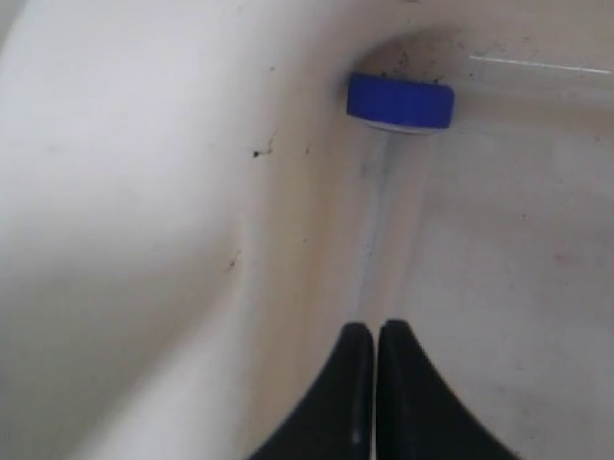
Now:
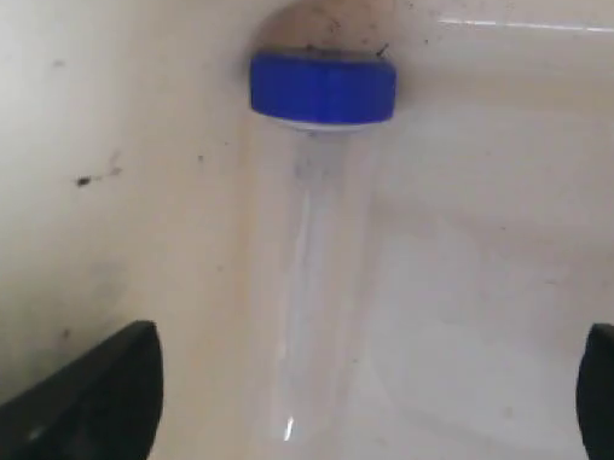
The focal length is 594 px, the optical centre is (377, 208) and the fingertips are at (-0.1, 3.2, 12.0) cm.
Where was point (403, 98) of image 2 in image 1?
[454, 114]
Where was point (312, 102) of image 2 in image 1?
[396, 109]
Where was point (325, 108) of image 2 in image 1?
[405, 114]
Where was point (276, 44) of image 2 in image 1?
[362, 71]
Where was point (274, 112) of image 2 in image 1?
[366, 116]
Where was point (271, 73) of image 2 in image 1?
[367, 88]
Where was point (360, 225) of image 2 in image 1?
[414, 210]
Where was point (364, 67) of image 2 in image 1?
[432, 88]
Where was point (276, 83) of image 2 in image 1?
[370, 95]
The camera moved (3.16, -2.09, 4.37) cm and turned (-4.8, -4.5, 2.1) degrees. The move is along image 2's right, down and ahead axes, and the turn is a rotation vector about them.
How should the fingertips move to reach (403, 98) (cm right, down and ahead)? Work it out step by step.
Same point in image 1: (454, 114)
Lens distortion: small
With the camera's turn undone = (454, 114) rotated by (4.8, 4.5, -2.1) degrees = (499, 57)
Shift in x = 499 - 403 = 96 px
Pixels from centre = 499 - 377 = 122 px
Depth = (focal length * move right - pixels from centre * move ahead) / shift = (594 * 3.16 - 122 * 4.37) / 96 = (1877.04 - 533.14) / 96 = 1343.9 / 96 = 14.0 cm
Right of the camera = (x - centre x) * depth / focal length = (403 - 377) * 14.0 / 594 = 0.6 cm
Down from the camera = (y - centre y) * depth / focal length = (98 - 208) * 14.0 / 594 = -2.6 cm
Offset = (right, down, depth) - fingertips = (0.6, -2.6, 14.0) - (-0.1, 3.2, 12.0) = (0.7, -5.8, 2.0) cm
Would closing now pinch that exact spot? no
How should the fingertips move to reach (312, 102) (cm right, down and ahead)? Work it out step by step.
Same point in image 1: (396, 109)
Lens distortion: small
With the camera's turn undone = (396, 109) rotated by (4.8, 4.5, -2.1) degrees = (439, 55)
Shift in x = 439 - 312 = 127 px
Pixels from centre = 439 - 377 = 62 px
Depth = (focal length * move right - pixels from centre * move ahead) / shift = (594 * 3.16 - 62 * 4.37) / 127 = (1877.04 - 270.94) / 127 = 1606.1 / 127 = 12.6 cm
Right of the camera = (x - centre x) * depth / focal length = (312 - 377) * 12.6 / 594 = -1.4 cm
Down from the camera = (y - centre y) * depth / focal length = (102 - 208) * 12.6 / 594 = -2.2 cm
Offset = (right, down, depth) - fingertips = (-1.4, -2.2, 12.6) - (-0.1, 3.2, 12.0) = (-1.3, -5.4, 0.6) cm
Would closing now pinch that exact spot? no
